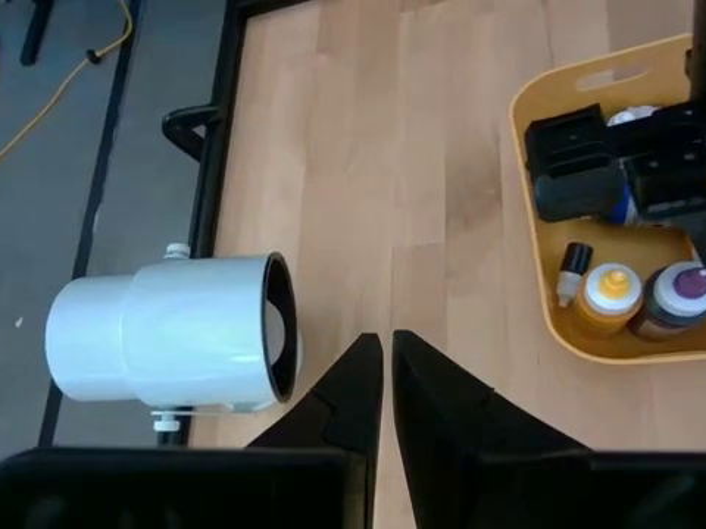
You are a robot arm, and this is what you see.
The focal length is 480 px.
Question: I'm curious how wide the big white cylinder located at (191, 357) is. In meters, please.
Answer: 0.095 meters

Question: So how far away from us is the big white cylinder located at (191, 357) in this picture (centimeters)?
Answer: 29.6 centimeters

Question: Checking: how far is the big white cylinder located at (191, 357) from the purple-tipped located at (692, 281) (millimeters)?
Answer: 285 millimeters

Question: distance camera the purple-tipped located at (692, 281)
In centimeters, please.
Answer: 24.6 centimeters

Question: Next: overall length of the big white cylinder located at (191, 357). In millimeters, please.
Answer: 170 millimeters

